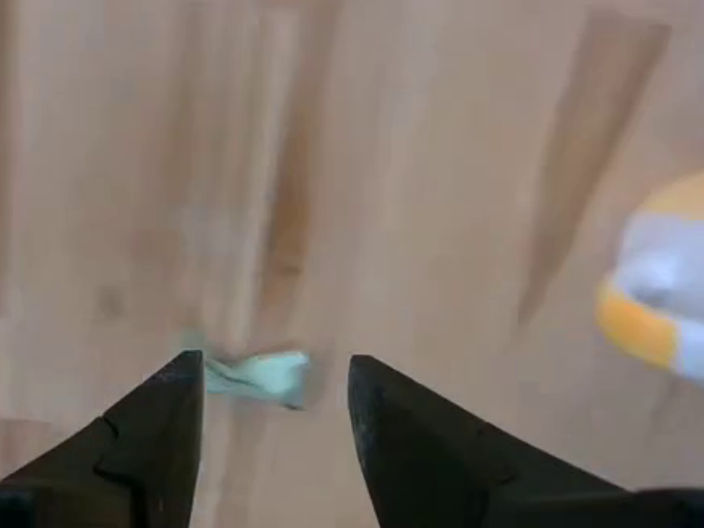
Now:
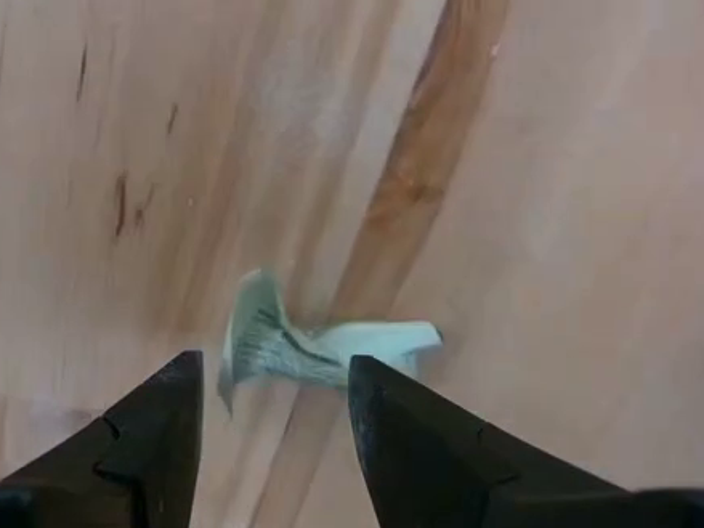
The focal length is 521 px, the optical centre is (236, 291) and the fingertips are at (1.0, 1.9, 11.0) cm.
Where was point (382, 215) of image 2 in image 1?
[266, 287]
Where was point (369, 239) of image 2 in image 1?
[260, 303]
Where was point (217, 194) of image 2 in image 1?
[161, 289]
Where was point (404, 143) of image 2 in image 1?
[272, 244]
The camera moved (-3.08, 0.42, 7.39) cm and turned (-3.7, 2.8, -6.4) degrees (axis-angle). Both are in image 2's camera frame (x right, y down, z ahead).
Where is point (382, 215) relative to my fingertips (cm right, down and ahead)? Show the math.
Same point in image 1: (266, 287)
Lens distortion: small
Corrected for the turn = (266, 287) rotated by (3.7, -2.8, 6.4) degrees = (243, 255)
Shift in x = 243 - 382 = -139 px
Pixels from centre = 243 - 236 = 7 px
Depth = (focal length × move right - pixels from centre × move ahead) / shift = (521 × (-3.08) - 7 × 7.39) / (-139) = (-1604.68 - 51.73) / (-139) = -1656.41 / (-139) = 11.9 cm
Right of the camera = (x - centre x) × depth / focal length = (382 - 236) × 11.9 / 521 = 3.3 cm
Down from the camera = (y - centre y) × depth / focal length = (215 - 291) × 11.9 / 521 = -1.7 cm
From the fingertips = (right, down, depth) - fingertips = (3.3, -1.7, 11.9) - (1.0, 1.9, 11.0) = (2.3, -3.6, 0.9) cm
Would closing now pinch that exact spot? no
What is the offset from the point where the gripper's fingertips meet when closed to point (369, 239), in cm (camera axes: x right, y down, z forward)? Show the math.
Same point in image 1: (260, 303)
Lens distortion: small
Corrected for the turn = (260, 303) rotated by (3.7, -2.8, 6.4) degrees = (235, 271)
Shift in x = 235 - 369 = -134 px
Pixels from centre = 235 - 236 = -1 px
Depth = (focal length × move right - pixels from centre × move ahead) / shift = (521 × (-3.08) - (-1) × 7.39) / (-134) = (-1604.68 - (-7.39)) / (-134) = -1597.29 / (-134) = 11.9 cm
Right of the camera = (x - centre x) × depth / focal length = (369 - 236) × 11.9 / 521 = 3.0 cm
Down from the camera = (y - centre y) × depth / focal length = (239 - 291) × 11.9 / 521 = -1.2 cm
From the fingertips = (right, down, depth) - fingertips = (3.0, -1.2, 11.9) - (1.0, 1.9, 11.0) = (2.0, -3.1, 0.9) cm
Would closing now pinch that exact spot? no
